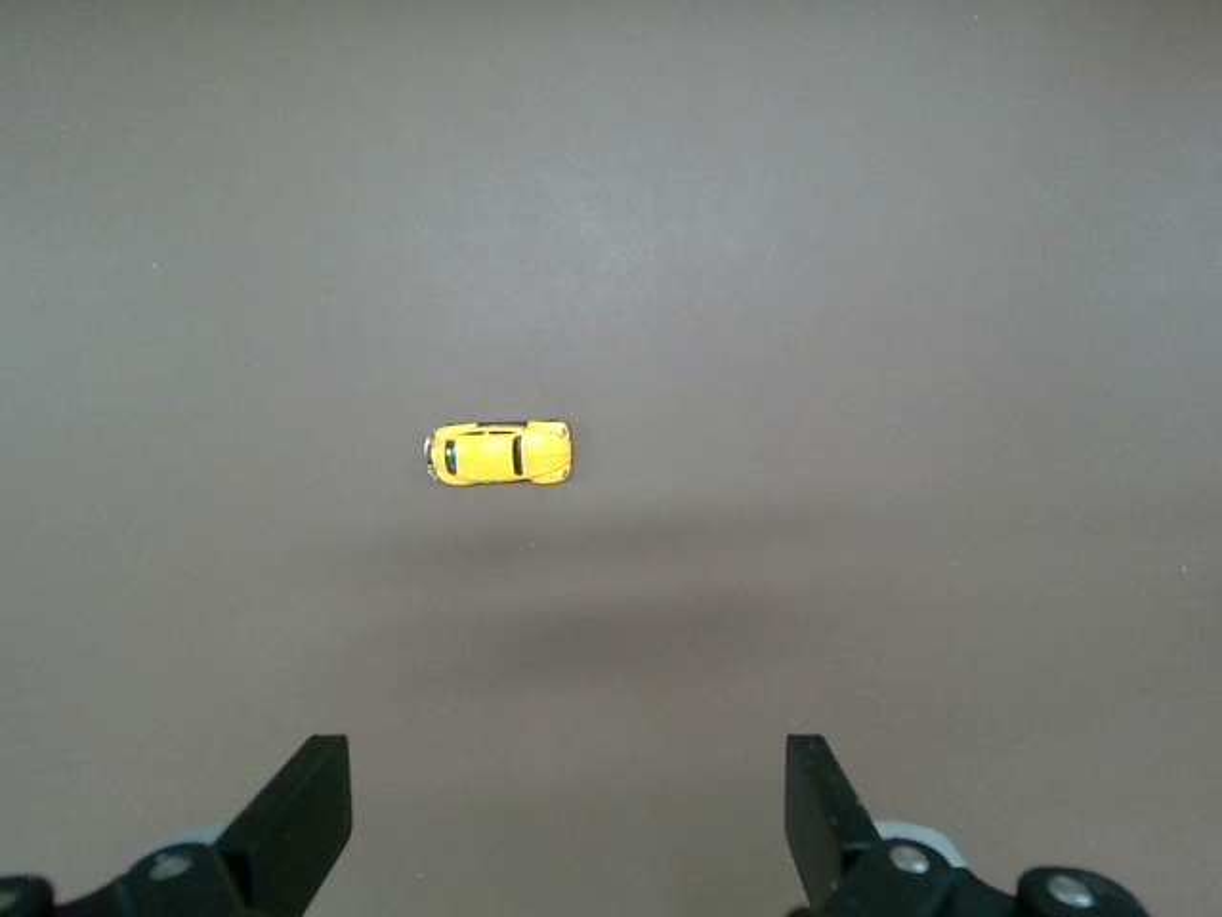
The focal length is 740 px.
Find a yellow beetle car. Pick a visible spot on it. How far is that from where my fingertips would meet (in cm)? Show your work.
Where the fingertips would meet: at (570, 746), depth ~ 16.4 cm
Yellow beetle car: at (493, 449), depth ~ 53.9 cm
Forward = object depth - fingertip depth = 53.9 - 16.4 = 37.5 cm
Right of the fingertips ~ -7.9 cm
Down from the fingertips ~ -7.5 cm
Total distance = sqrt(forward**2 + right**2 + down**2) = sqrt(37.5**2 + (-7.9)**2 + (-7.5)**2) = 39.1 cm
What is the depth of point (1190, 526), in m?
0.587
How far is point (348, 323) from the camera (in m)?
0.556
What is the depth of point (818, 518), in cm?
58.3
